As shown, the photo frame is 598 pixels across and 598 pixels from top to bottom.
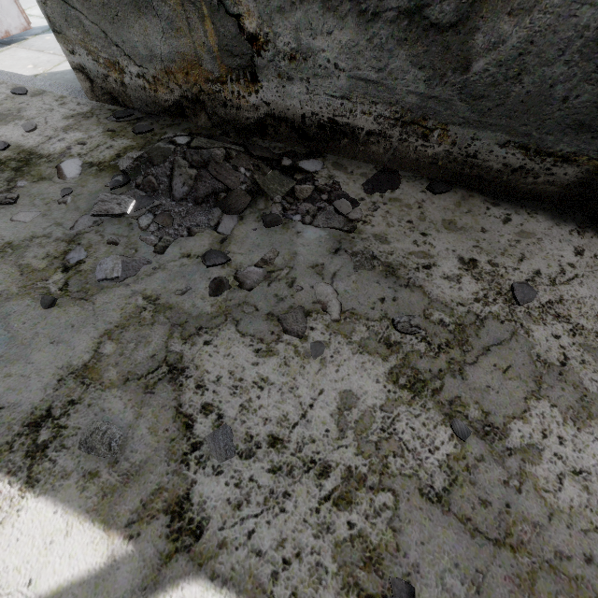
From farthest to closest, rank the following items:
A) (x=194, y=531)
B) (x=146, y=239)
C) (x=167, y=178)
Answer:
(x=167, y=178) → (x=146, y=239) → (x=194, y=531)

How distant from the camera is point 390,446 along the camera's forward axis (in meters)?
1.50

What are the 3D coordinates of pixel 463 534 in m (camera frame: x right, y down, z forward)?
(0.72, 1.04, 1.31)

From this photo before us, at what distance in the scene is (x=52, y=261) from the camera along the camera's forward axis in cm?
208

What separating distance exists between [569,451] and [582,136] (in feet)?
6.64

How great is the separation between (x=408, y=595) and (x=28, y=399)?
2027 mm

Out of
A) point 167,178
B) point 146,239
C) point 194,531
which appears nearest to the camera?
point 194,531

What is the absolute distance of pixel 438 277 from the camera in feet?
6.73

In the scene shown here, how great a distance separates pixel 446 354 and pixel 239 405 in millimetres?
1215

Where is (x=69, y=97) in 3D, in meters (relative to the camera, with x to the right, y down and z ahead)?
(-2.51, -2.20, 3.27)

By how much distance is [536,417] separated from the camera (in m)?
1.58

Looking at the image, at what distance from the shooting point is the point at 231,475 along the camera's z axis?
1421 millimetres

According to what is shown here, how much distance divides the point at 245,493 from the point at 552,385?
1.74 meters

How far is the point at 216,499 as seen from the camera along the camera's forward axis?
1.37 m

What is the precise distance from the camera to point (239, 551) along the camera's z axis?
4.18 ft

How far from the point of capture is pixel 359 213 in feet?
7.76

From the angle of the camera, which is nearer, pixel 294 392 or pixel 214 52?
pixel 294 392

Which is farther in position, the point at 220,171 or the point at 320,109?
the point at 320,109

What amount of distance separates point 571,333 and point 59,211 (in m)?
3.70

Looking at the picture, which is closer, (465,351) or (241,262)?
(465,351)

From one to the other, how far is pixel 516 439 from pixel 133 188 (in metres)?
3.13

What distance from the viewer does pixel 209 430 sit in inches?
60.0

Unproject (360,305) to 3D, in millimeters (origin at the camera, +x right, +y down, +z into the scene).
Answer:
(394, 39, 1927)
